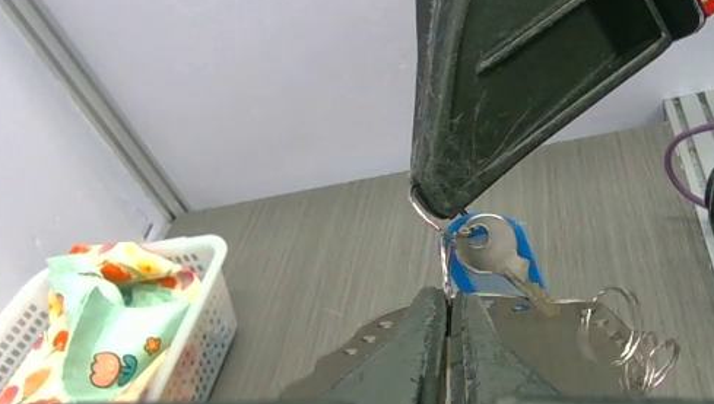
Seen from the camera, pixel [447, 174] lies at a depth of 15 centimetres.
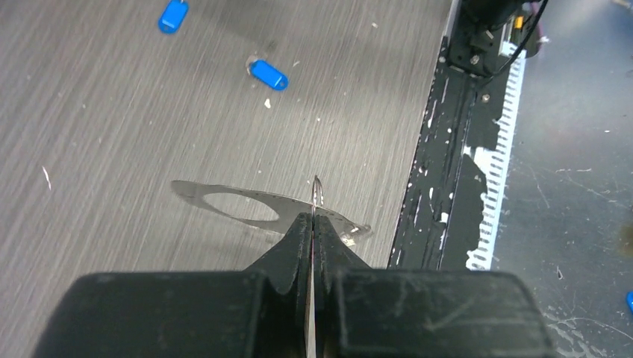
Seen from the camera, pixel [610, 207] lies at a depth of 44 centimetres.
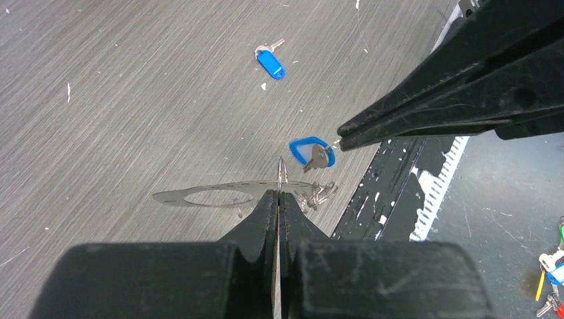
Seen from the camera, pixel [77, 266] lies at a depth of 3 centimetres.
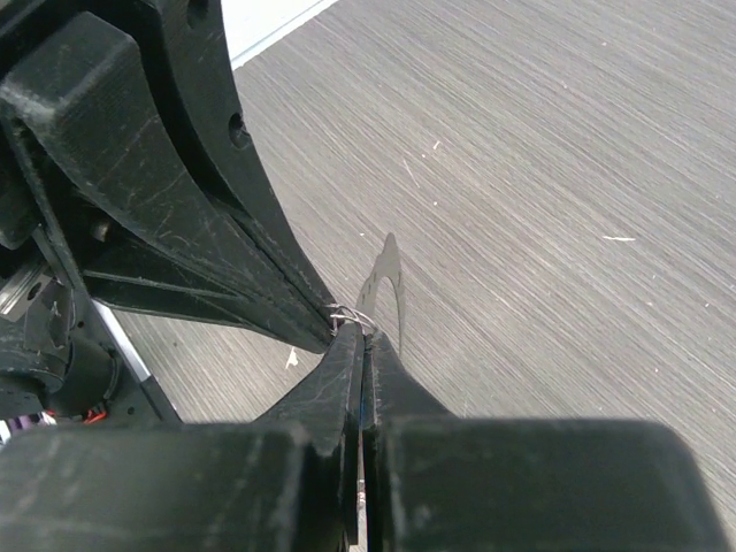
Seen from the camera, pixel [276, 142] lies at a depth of 51 centimetres.
